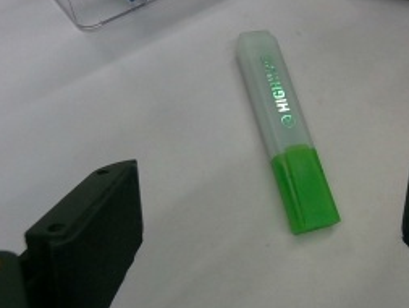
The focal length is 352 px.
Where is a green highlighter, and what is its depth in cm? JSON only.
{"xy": [286, 129], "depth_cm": 18.5}
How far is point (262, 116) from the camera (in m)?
0.192
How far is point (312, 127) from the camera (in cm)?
20.5
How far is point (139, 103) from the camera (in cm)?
19.4
